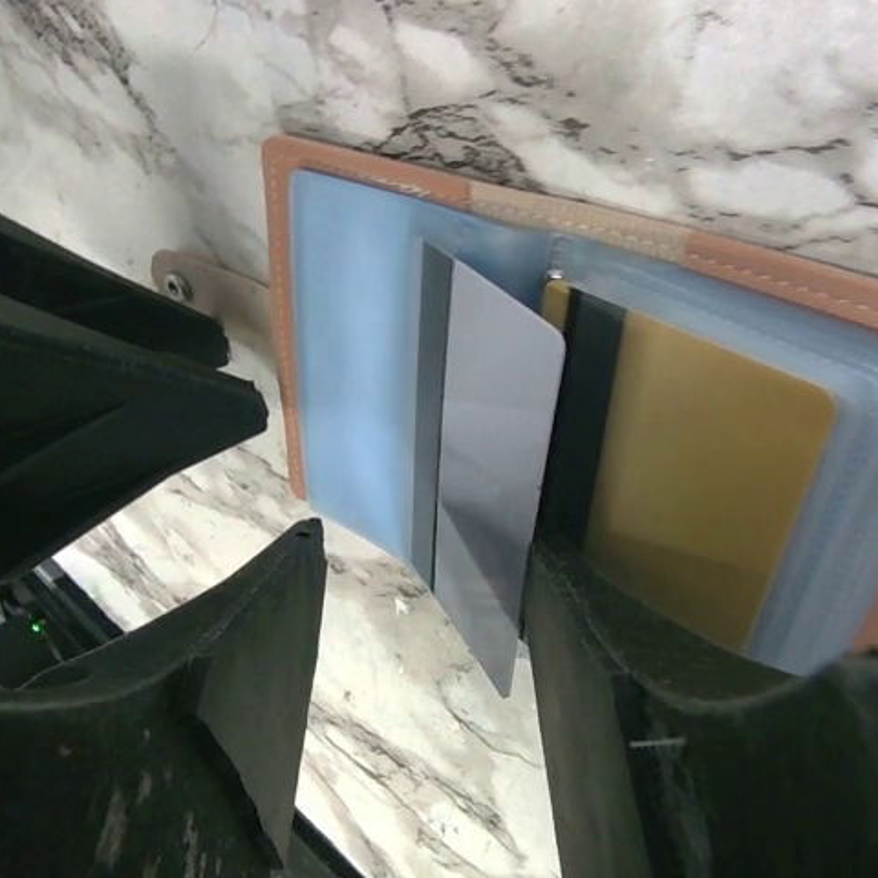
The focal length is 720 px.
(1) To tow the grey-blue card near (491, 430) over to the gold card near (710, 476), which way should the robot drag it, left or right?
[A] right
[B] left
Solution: A
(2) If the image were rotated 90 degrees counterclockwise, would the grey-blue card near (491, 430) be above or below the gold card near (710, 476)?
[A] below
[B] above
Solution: A
